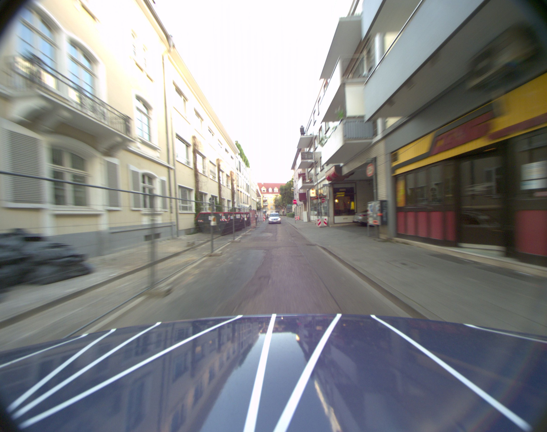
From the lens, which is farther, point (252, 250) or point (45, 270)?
point (252, 250)

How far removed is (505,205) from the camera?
4.68 meters

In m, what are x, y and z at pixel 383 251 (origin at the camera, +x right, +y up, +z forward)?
(3.95, -1.20, 6.95)

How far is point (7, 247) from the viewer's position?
449 centimetres

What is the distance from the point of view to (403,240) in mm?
7216

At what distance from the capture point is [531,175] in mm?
3580

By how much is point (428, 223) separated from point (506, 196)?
1742 millimetres

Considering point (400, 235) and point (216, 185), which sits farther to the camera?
point (216, 185)

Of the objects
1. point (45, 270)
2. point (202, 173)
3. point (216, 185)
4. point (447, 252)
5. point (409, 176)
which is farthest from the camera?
point (216, 185)

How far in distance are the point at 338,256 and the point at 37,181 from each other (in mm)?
9560

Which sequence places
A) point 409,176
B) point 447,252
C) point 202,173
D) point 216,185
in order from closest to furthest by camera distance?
point 447,252 < point 409,176 < point 202,173 < point 216,185

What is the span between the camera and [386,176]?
25.8 feet

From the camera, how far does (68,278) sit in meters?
4.87

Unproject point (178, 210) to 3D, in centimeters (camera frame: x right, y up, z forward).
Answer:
(-707, 53, 1406)

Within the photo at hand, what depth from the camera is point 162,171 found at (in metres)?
12.1

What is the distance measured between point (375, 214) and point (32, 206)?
11.6m

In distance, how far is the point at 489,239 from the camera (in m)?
4.91

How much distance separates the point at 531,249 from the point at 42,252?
1083 cm

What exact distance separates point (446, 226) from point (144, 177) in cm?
1342

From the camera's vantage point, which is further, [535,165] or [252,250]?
[252,250]

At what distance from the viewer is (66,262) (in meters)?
5.05

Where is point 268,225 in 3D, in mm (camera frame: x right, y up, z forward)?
(-751, -962, 24880)

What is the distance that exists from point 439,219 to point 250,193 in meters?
50.9
